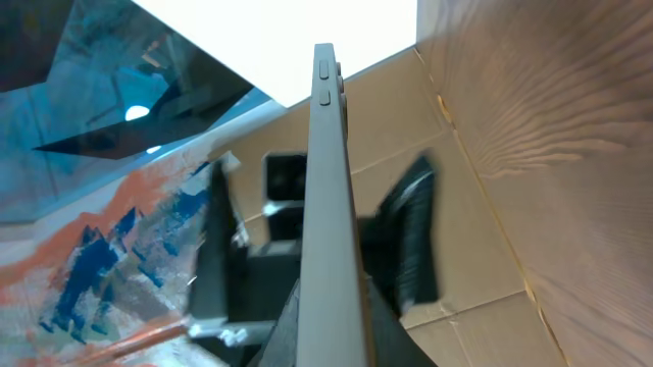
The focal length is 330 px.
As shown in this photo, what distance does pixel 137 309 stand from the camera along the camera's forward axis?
0.961 meters

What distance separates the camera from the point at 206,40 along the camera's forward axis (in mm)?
538

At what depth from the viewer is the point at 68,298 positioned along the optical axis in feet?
3.357

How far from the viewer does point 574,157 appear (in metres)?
0.307

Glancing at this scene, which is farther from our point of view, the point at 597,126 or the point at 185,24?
the point at 185,24

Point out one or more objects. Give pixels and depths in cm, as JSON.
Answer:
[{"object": "phone", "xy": [332, 174], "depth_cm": 9.4}]

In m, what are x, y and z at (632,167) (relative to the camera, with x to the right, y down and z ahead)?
(0.224, -0.010, 0.238)

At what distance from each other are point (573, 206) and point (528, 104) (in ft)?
0.393

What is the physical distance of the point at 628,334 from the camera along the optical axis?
14.29 inches

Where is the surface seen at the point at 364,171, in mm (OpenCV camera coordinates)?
(99, -24, 794)

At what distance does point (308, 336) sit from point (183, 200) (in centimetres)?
93.9

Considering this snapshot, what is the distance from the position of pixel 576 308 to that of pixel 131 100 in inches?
34.09

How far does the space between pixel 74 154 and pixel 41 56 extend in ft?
1.233

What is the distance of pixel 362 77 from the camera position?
2.574 feet

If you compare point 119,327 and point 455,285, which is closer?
point 455,285

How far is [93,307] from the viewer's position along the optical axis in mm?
1001

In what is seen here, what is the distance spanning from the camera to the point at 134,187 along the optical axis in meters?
0.957

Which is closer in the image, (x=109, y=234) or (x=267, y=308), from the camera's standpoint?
(x=267, y=308)
